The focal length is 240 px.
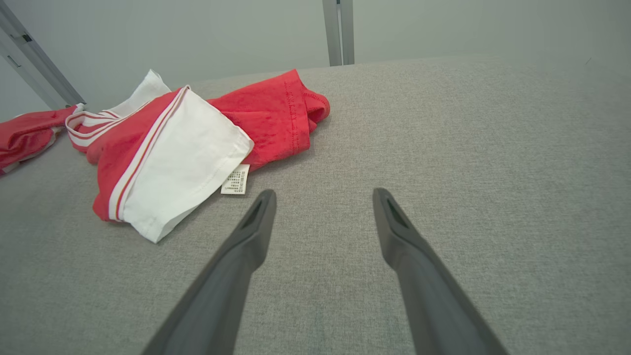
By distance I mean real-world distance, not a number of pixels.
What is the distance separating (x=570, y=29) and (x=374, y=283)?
84.8cm

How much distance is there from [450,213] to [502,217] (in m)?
0.04

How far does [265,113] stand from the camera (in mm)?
260

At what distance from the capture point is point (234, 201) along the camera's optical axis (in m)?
0.24

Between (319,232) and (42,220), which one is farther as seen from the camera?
(42,220)

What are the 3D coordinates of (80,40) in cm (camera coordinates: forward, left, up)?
(74.3, 75.6, 43.9)

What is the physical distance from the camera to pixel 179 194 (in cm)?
23.5

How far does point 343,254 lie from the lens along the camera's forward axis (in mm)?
192

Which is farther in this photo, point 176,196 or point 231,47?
point 231,47

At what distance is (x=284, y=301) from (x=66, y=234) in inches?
10.06

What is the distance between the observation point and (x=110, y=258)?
0.22 m

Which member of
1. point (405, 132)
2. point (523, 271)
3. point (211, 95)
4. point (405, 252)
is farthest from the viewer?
point (211, 95)

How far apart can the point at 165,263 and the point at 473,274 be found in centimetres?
24.7

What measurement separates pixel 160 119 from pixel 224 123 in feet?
0.28

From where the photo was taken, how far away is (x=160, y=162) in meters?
0.25

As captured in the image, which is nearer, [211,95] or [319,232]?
[319,232]

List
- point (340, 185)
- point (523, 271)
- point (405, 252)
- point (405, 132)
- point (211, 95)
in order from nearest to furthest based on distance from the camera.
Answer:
point (405, 252), point (523, 271), point (340, 185), point (405, 132), point (211, 95)

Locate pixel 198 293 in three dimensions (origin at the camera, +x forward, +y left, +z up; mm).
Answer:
(61, 30, -30)

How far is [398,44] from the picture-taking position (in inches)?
26.53

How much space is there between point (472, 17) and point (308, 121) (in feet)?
2.07

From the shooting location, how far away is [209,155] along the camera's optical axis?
0.796 feet

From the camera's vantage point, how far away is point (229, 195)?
0.801 ft

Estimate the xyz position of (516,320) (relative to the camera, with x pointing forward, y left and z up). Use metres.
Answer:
(0.152, -0.130, -0.093)
